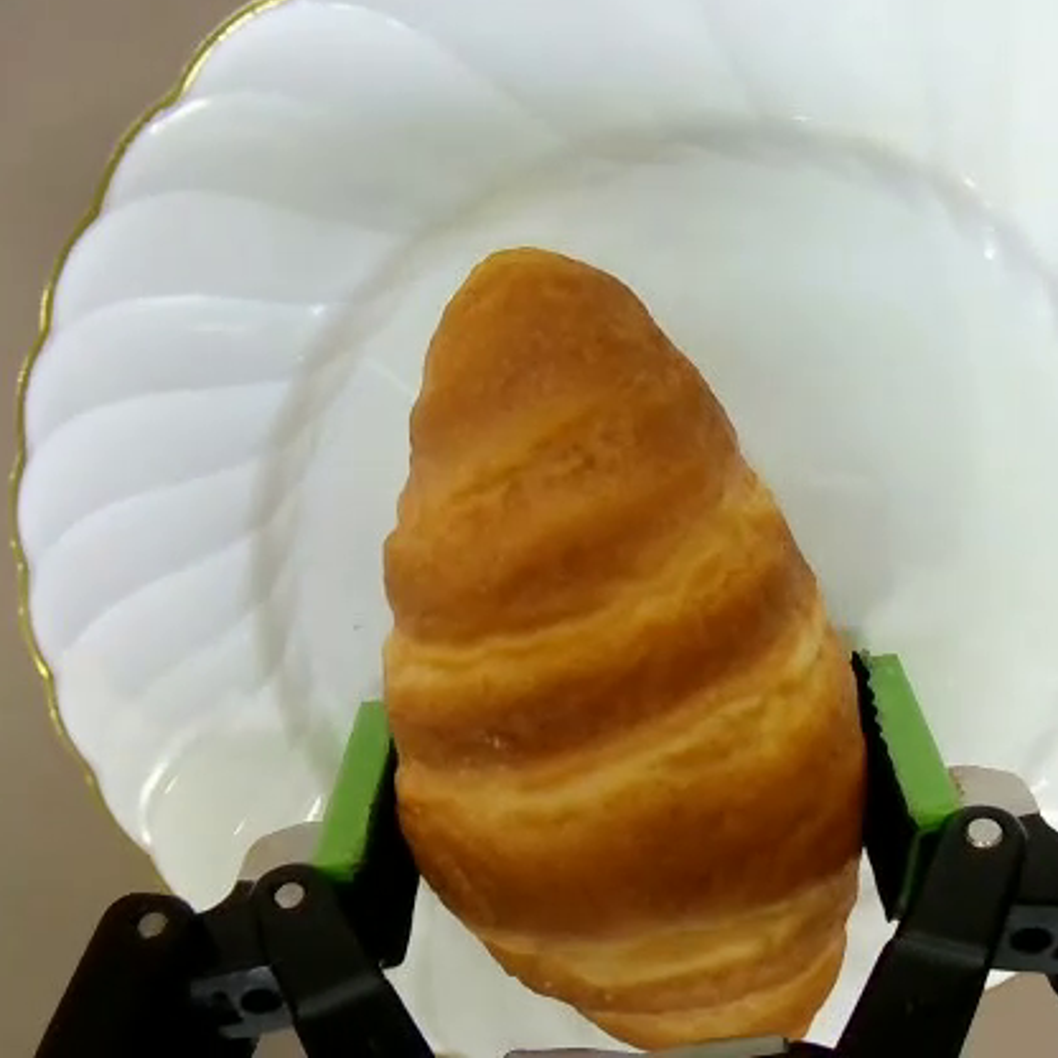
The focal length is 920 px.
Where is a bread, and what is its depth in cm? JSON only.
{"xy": [621, 690], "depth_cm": 10.7}
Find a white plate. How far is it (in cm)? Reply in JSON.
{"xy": [944, 230], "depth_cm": 12.3}
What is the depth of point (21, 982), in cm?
18.5
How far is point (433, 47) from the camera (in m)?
0.111
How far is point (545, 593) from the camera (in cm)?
10.9
